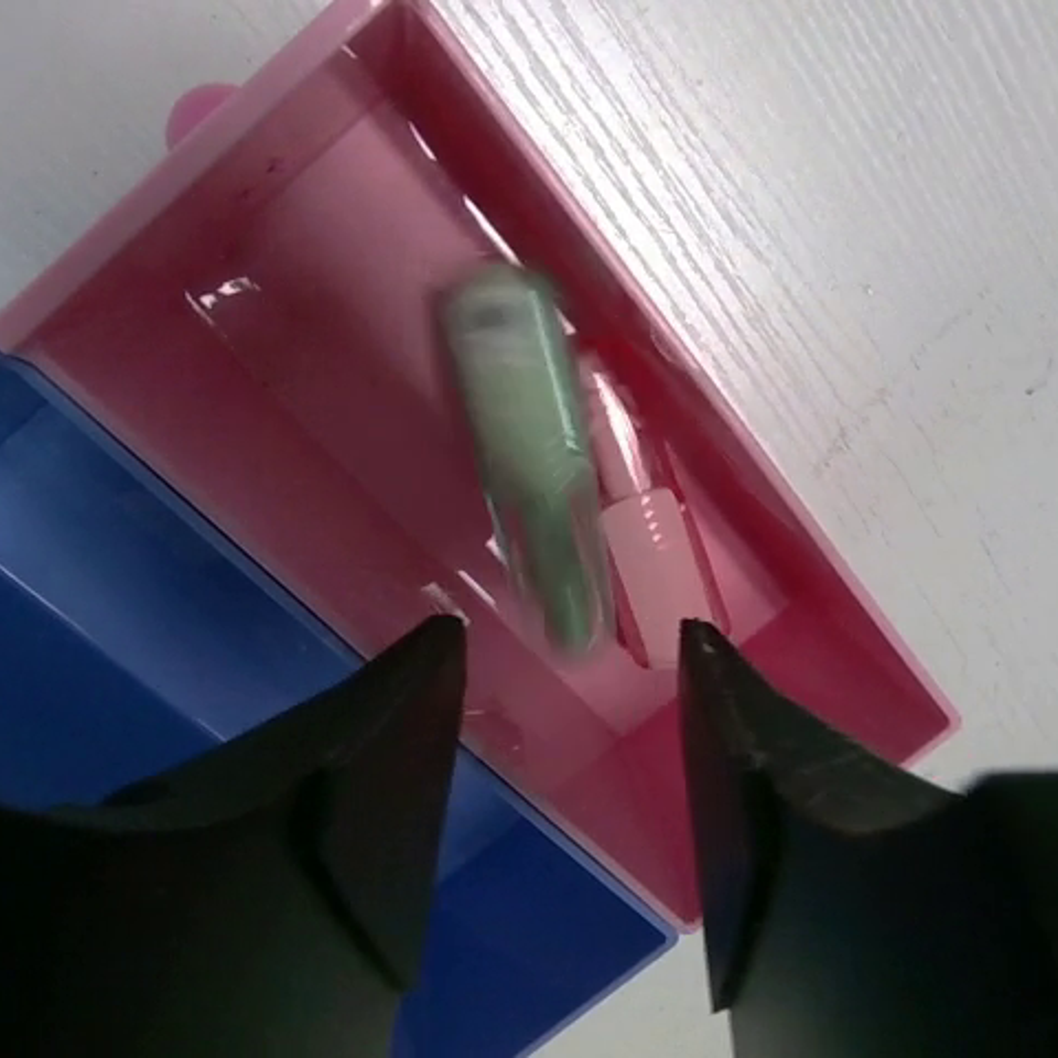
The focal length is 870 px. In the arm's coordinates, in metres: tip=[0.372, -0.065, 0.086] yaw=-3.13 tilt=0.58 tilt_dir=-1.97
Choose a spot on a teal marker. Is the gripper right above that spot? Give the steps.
Teal marker: pixel (527, 463)
Going straight down, the gripper lands at: (512, 520)
Error right in the picture ≈ 0.002 m
Error up in the picture ≈ 0.018 m
Picture right, in the arm's axes = (cos(yaw), sin(yaw)) = (cos(-3.13), sin(-3.13)) = (-1.000, -0.012)
Picture up, in the arm's axes = (-sin(yaw), cos(yaw)) = (0.012, -1.000)
Move = error right · picture right + error up · picture up = 0.002 · (-1.000, -0.012) + 0.018 · (0.012, -1.000) = (-0.002, -0.018) m
New position = tip + move = (0.372, -0.065) + (-0.002, -0.018) = (0.370, -0.083) m
Length of the move = √((-0.002)² + (-0.018)²) = 0.018 m
Lined up (within 0.02 m)? 0.018 < 0.02, so yes
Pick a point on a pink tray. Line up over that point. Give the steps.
Pink tray: pixel (307, 243)
Going straight down, the gripper lands at: (512, 520)
Error right in the picture ≈ -0.039 m
Error up in the picture ≈ 0.062 m
Picture right, in the arm's axes = (cos(yaw), sin(yaw)) = (cos(-3.13), sin(-3.13)) = (-1.000, -0.012)
Picture up, in the arm's axes = (-sin(yaw), cos(yaw)) = (0.012, -1.000)
Move = error right · picture right + error up · picture up = -0.039 · (-1.000, -0.012) + 0.062 · (0.012, -1.000) = (0.040, -0.062) m
New position = tip + move = (0.372, -0.065) + (0.040, -0.062) = (0.412, -0.127) m
Length of the move = √(0.040² + (-0.062)²) = 0.074 m
Already lined up (within 0.02 m)? 0.074 ≥ 0.02, so no
